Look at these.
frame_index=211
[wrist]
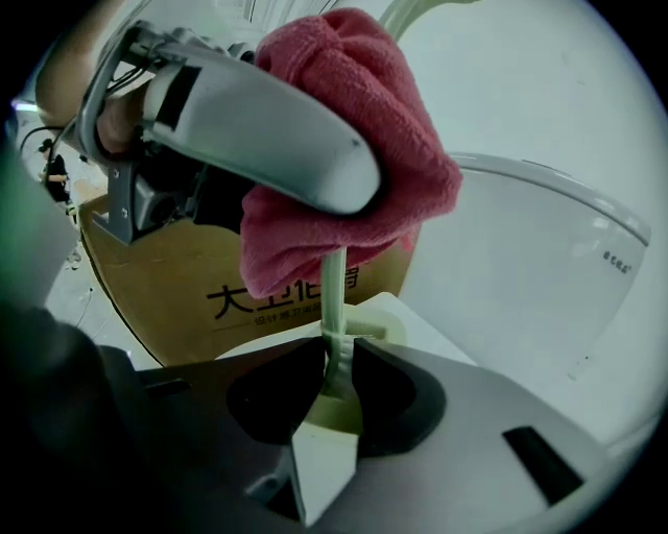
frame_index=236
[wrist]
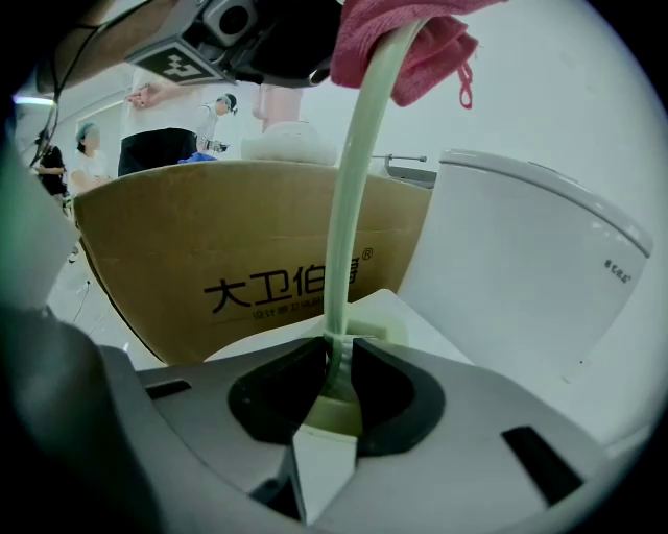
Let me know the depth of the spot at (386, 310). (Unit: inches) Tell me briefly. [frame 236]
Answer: Roughly 10.5 in.
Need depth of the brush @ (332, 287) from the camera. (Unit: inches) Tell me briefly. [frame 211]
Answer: 2.8 in.
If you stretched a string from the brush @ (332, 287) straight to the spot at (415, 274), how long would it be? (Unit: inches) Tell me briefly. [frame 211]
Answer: It comes to 11.9 in.
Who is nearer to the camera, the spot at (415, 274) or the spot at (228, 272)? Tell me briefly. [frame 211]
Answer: The spot at (228, 272).
